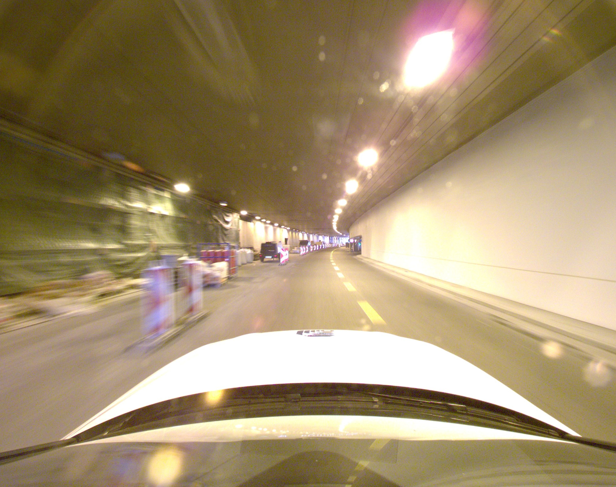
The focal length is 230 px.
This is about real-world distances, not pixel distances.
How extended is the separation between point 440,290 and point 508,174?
3525mm

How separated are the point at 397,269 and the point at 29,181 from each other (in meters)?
13.4

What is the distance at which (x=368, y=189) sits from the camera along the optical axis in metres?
12.6

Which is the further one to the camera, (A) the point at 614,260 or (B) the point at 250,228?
(B) the point at 250,228

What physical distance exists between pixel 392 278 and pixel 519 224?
5.08 m

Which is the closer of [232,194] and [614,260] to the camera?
[614,260]

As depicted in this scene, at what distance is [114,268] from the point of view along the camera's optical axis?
26.4ft

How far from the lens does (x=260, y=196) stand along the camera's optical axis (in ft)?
46.3

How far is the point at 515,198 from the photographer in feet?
17.3

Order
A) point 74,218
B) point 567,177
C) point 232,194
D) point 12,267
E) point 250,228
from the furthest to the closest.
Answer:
point 250,228
point 232,194
point 74,218
point 12,267
point 567,177

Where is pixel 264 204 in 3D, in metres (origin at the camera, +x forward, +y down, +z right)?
(17.08, -2.75, -3.54)

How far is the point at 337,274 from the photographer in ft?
37.3

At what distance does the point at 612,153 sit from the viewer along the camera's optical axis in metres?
3.55

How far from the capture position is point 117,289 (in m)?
7.18

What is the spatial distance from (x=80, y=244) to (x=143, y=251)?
97.1 inches

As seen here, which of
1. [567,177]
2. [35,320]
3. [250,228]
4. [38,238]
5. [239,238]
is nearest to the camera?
[567,177]

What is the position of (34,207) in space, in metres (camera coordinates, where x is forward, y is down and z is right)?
(5.93, -0.87, -7.16)

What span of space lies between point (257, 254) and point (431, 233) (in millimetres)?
16226

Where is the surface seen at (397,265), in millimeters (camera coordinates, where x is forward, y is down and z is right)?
(13184, 1307, 4874)

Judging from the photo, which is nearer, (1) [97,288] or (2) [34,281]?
(2) [34,281]

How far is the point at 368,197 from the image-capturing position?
14844 mm

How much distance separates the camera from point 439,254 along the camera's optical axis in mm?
8620

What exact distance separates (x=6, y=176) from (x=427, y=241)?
12.6 meters
